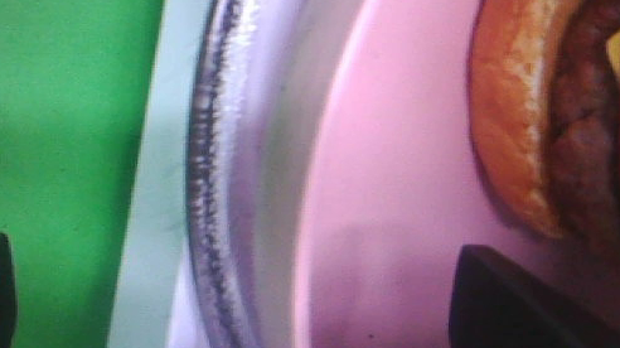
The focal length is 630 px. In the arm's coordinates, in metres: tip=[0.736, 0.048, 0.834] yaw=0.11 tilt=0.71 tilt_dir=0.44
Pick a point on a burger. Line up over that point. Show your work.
Burger: pixel (556, 86)
Spot straight below the gripper: (210, 269)
Offset right in the image ≈ 0.080 m
Offset up in the image ≈ 0.035 m
Image right, in the arm's axes = (cos(yaw), sin(yaw)) = (cos(0.11), sin(0.11)) = (0.994, 0.110)
Image up, in the arm's axes = (-sin(yaw), cos(yaw)) = (-0.110, 0.994)
Move = offset right × image right + offset up × image up = 0.080 × (0.994, 0.110) + 0.035 × (-0.110, 0.994) = (0.076, 0.044) m
Goal = tip + move = (0.736, 0.048) + (0.076, 0.044) = (0.812, 0.092) m
Length of the move = √(0.076² + 0.044²) = 0.088 m
Lined up to begin with (within 0.02 m)? 0.088 ≥ 0.02, so no
